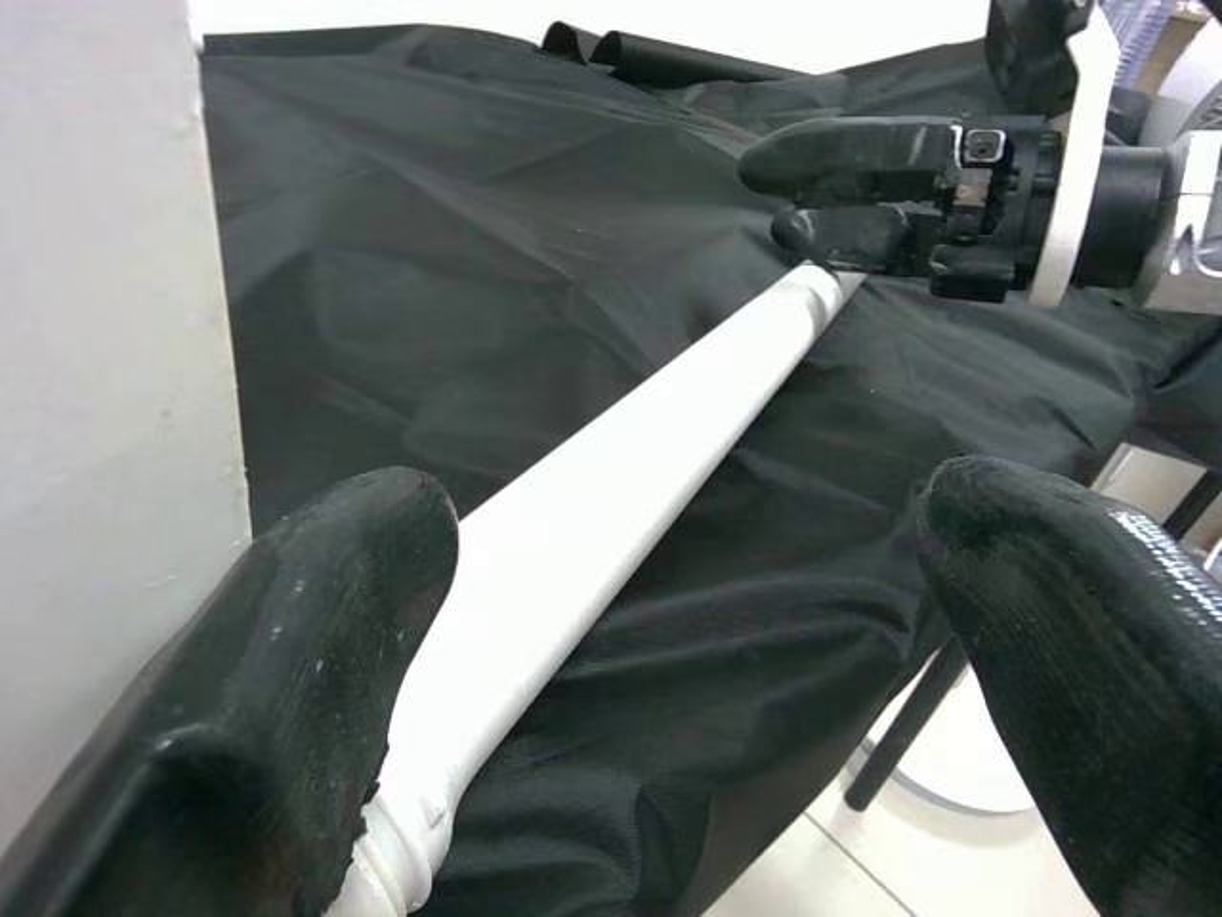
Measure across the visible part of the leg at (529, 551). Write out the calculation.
Actual size ≈ 3.4 cm
Opposite edges: (473, 512), (607, 606)
Apparent size = sqrt((607 - 473)^2 + (606 - 512)^2) = 164 px
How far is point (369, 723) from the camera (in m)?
0.073
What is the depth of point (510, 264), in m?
0.322
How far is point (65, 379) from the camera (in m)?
0.064
